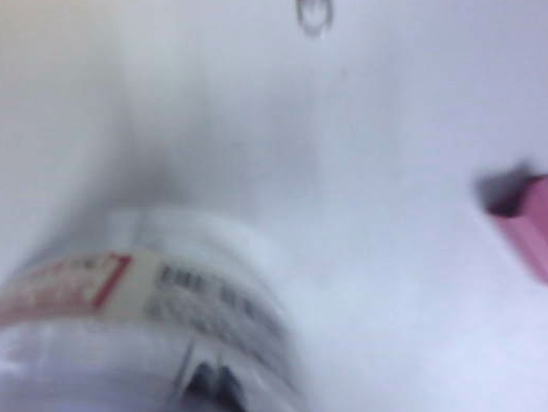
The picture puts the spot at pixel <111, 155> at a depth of 0.12m.
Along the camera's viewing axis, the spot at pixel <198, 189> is 0.12m out.
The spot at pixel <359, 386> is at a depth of 0.14m.
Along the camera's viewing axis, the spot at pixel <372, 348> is 0.14m out.
